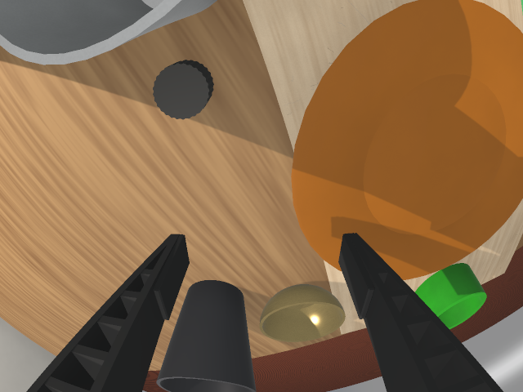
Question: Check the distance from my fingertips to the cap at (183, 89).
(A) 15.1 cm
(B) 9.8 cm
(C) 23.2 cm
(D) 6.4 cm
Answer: B

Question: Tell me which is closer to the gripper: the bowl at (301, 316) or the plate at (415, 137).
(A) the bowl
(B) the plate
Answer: B

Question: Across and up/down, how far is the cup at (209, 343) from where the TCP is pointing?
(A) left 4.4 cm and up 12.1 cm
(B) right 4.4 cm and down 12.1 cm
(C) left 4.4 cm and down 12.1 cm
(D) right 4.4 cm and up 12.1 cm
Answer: C

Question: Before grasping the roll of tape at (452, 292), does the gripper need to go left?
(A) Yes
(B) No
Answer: B

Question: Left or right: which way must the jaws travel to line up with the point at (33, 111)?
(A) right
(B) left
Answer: B

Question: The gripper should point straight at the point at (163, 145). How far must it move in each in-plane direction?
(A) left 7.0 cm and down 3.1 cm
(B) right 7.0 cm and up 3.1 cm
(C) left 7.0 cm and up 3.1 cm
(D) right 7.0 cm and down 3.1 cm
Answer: C

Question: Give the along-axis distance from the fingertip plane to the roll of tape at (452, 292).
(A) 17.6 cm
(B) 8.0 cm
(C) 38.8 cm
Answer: B

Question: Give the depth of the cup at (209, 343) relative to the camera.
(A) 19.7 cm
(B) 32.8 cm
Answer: A

